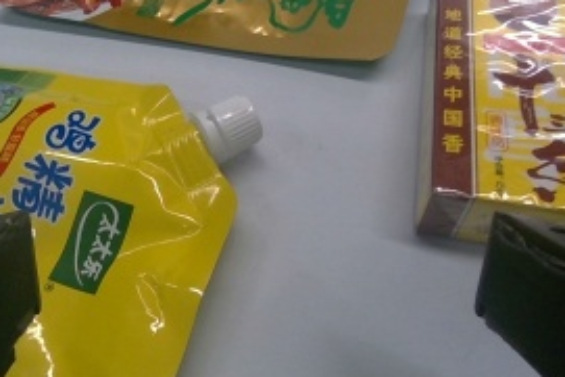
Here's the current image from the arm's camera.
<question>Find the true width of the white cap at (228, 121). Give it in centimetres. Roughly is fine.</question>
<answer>2 cm</answer>
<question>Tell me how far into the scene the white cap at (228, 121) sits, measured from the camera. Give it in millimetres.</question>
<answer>163 mm</answer>
